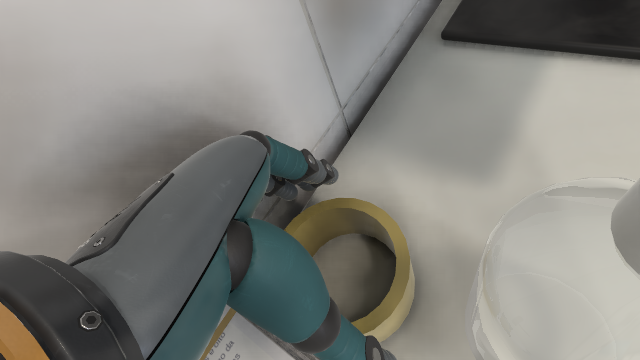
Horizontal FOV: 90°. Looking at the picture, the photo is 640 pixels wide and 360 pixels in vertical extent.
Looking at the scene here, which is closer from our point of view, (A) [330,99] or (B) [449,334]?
(B) [449,334]

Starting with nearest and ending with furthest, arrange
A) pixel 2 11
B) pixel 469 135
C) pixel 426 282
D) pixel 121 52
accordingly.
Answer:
pixel 2 11 < pixel 121 52 < pixel 426 282 < pixel 469 135

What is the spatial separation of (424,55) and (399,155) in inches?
5.26

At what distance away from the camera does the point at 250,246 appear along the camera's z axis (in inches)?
3.82

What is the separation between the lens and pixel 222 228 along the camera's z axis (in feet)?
0.30

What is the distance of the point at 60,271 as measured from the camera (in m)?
0.06

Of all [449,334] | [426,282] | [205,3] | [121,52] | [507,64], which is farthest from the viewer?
[507,64]

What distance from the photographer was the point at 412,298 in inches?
8.51

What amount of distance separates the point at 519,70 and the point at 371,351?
11.37 inches

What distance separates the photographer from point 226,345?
15.4 cm

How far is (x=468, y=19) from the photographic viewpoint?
0.34 metres

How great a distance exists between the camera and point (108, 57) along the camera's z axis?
141mm

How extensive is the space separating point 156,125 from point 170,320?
0.13m

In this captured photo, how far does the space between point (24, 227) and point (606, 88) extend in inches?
15.48

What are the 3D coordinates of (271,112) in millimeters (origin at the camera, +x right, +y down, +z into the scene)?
(-36, -50, 234)

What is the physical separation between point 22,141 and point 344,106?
24.3 centimetres

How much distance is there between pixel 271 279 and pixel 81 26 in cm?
12.9

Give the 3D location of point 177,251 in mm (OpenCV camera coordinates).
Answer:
(-35, 18, 79)

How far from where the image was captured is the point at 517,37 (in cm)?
30.3

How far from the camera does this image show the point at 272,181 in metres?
0.21

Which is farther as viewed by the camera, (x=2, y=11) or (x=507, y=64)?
(x=507, y=64)

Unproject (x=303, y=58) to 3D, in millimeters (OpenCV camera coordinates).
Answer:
(-13, -93, 243)
